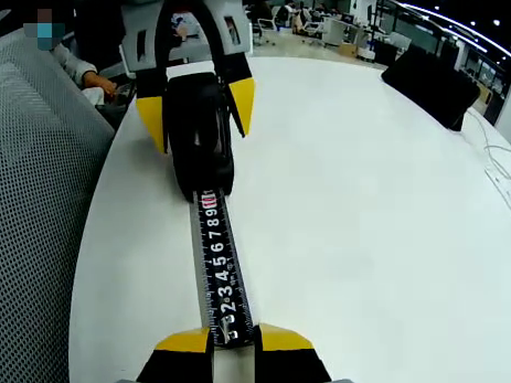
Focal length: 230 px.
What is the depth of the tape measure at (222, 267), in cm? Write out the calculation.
True size ~ 2.2 cm
Edge pixels: (203, 272), (238, 264)
Size in the image = sqrt((238 - 203)**2 + (272 - 264)**2) = 36 px
Depth = focal length * true size / size in the image = 230 * 2.2 / 36 = 14.1 cm
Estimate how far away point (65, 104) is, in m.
0.19
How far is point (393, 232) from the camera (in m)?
0.16
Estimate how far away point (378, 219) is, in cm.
16.9
